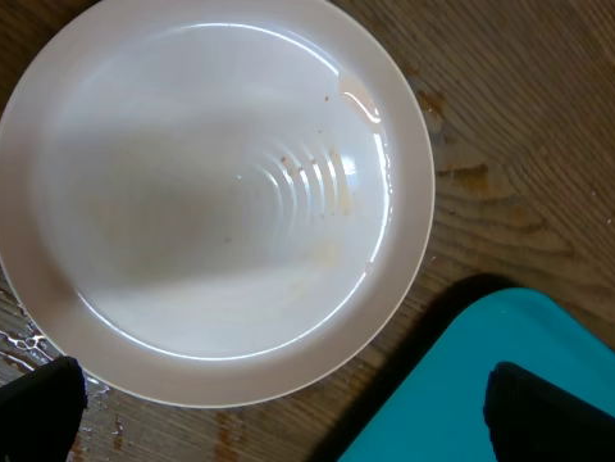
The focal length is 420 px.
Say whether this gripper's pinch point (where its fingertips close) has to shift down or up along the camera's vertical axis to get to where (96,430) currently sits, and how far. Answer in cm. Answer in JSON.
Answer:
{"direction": "down", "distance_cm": 7.2}

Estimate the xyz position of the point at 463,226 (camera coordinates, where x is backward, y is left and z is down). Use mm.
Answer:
(-246, -90, -3)

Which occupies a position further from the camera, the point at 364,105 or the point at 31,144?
the point at 364,105

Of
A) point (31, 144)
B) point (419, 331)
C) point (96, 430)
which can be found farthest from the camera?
point (419, 331)

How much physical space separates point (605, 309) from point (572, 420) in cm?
28.3

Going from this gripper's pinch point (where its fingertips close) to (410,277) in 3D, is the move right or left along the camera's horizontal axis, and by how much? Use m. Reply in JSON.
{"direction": "right", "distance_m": 0.056}

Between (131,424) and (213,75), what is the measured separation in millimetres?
185

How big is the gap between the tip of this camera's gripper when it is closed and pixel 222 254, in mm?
113

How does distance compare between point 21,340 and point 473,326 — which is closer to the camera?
point 21,340

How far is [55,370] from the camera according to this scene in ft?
0.27

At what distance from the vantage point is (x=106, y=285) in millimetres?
186

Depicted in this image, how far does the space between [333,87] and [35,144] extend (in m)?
0.13

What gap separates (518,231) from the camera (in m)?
0.26

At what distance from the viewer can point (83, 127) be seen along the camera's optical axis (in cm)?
16.3

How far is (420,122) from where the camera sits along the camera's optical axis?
190 millimetres

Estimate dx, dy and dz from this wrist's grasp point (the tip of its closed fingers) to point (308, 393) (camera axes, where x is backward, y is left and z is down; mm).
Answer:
(-152, -6, 62)

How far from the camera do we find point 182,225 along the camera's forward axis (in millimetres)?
191

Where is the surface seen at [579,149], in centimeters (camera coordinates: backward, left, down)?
(-25.5, -16.2, -4.9)

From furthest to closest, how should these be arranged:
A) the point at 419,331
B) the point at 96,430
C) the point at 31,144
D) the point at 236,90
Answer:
1. the point at 419,331
2. the point at 96,430
3. the point at 236,90
4. the point at 31,144

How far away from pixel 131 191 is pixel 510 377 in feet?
0.52

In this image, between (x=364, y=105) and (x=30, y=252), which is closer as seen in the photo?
(x=30, y=252)

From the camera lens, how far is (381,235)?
21.5 cm

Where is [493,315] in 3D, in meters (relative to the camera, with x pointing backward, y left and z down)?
(-0.266, -0.116, 0.053)

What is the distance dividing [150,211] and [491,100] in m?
0.19

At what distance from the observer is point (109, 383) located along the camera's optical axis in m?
0.18

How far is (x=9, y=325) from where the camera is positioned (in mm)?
187

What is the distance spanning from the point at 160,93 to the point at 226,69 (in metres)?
0.03
